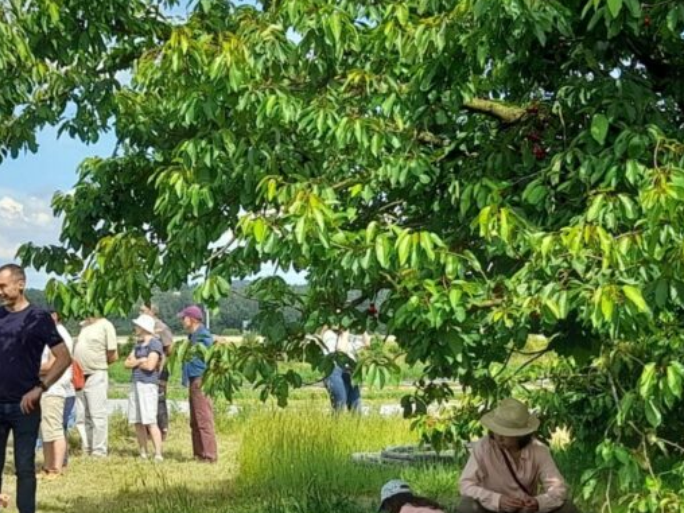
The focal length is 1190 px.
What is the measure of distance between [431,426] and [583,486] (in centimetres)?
245

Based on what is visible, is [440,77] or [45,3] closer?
[440,77]

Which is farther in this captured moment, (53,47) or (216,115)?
(53,47)

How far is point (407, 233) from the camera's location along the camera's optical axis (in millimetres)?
5830

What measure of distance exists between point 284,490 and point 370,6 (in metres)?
4.45

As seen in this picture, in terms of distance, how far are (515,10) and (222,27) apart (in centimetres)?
258

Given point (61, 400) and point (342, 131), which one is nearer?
point (342, 131)

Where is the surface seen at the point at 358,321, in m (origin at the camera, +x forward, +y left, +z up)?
(6.69, -0.09, -0.36)

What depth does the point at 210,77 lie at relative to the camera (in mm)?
6401

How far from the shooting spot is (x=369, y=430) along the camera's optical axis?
570 inches

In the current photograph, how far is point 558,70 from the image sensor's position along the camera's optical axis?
700 cm

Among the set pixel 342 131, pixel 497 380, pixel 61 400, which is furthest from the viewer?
pixel 61 400

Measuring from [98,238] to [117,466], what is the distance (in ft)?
17.2

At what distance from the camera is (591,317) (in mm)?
5231

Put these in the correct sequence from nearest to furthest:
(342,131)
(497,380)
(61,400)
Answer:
1. (342,131)
2. (497,380)
3. (61,400)

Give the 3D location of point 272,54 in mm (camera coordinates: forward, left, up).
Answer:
(6572, 385, 1114)

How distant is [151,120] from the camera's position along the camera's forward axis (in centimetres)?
785

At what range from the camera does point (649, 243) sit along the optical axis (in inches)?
207

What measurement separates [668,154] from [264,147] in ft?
6.82

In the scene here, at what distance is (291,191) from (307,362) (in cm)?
150

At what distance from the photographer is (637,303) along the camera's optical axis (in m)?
5.10

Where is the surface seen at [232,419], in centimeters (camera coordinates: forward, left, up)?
(1809, 168, -249)

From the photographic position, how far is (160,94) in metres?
7.31
